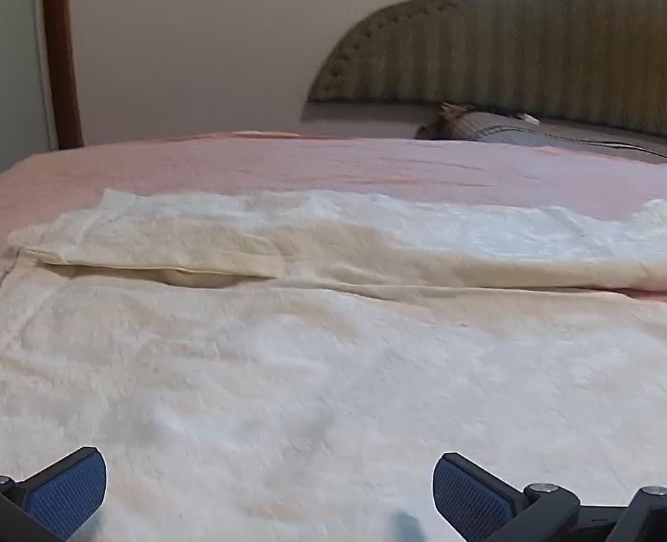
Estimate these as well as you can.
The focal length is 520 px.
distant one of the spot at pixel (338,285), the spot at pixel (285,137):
The spot at pixel (285,137)
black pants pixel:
Can't see any black pants
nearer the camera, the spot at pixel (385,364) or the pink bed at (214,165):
The spot at pixel (385,364)
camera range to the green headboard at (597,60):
53.0 inches
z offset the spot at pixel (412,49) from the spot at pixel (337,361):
44.2 inches
